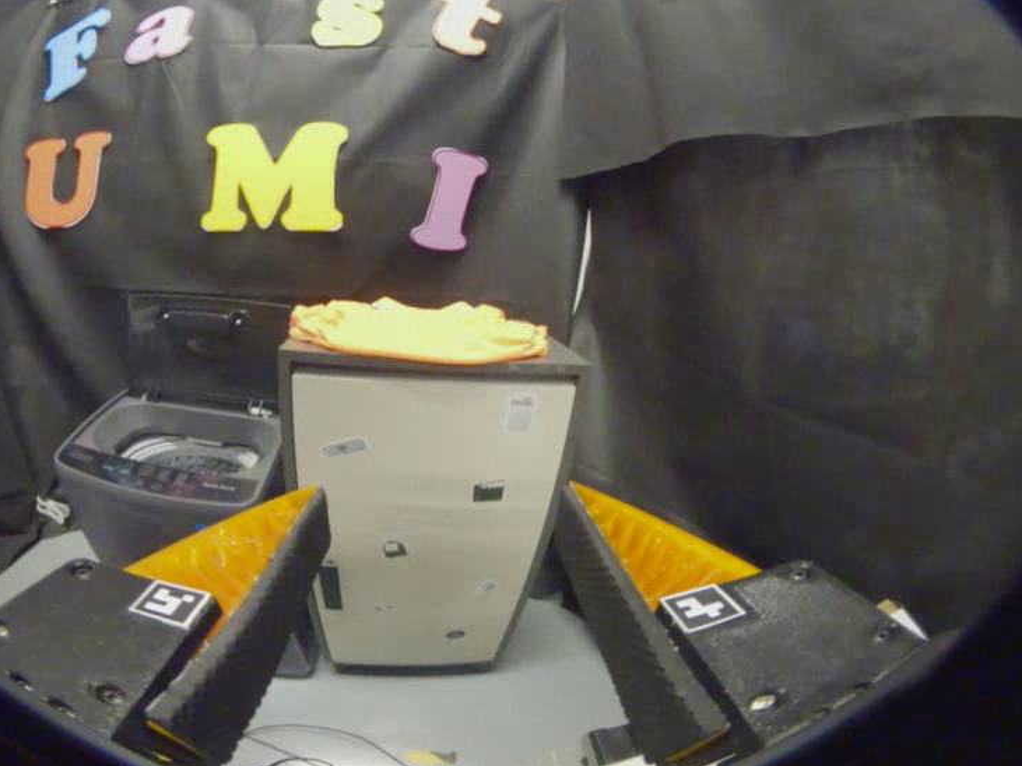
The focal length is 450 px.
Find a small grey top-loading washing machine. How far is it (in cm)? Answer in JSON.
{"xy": [169, 477], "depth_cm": 55.0}
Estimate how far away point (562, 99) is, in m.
1.044
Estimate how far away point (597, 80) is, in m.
0.881
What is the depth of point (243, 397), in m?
0.771
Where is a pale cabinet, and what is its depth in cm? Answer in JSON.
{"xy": [427, 508], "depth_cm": 57.5}
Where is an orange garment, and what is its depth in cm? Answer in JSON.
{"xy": [417, 330], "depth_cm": 59.4}
